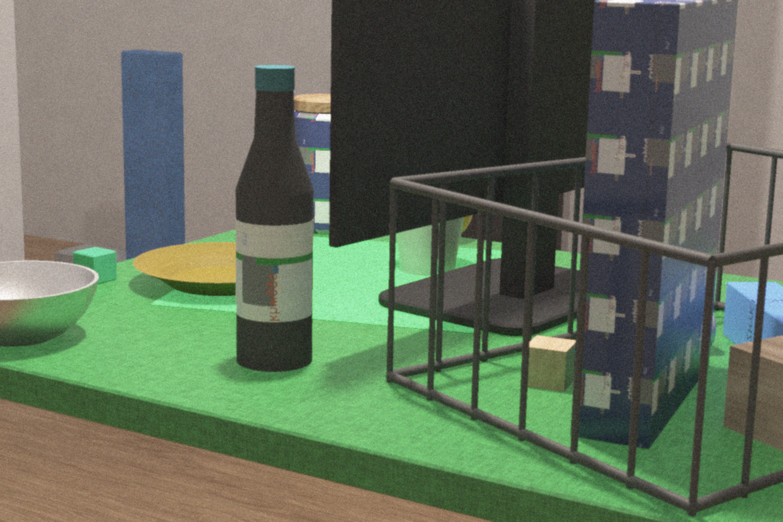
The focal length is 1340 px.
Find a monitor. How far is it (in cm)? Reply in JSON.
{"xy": [457, 117], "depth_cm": 113.8}
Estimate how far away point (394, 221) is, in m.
0.98
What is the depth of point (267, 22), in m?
4.27
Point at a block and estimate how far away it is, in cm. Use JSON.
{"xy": [98, 262], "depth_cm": 127.4}
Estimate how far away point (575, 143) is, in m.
1.30
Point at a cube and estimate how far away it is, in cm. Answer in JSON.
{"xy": [551, 363], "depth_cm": 99.6}
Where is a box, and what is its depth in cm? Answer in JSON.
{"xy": [653, 197], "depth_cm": 84.9}
